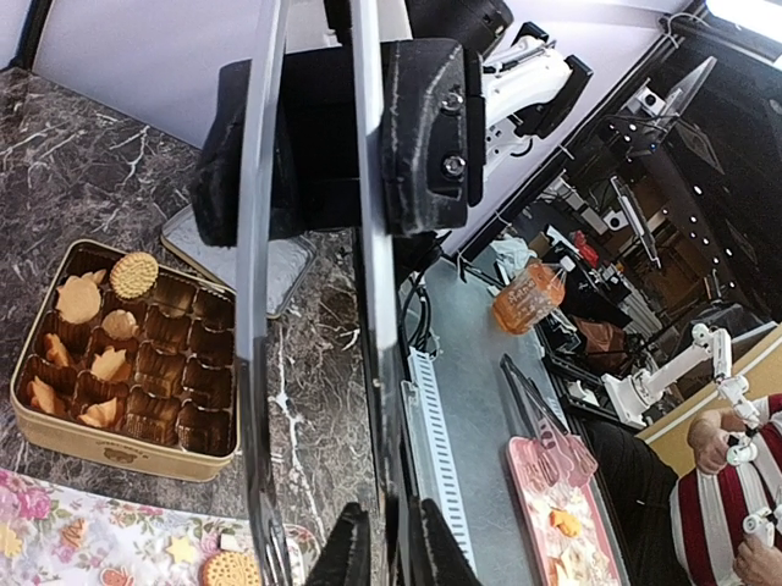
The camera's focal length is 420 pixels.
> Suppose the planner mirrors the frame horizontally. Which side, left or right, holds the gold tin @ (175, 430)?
right
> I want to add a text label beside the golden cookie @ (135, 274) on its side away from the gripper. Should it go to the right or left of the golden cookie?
left
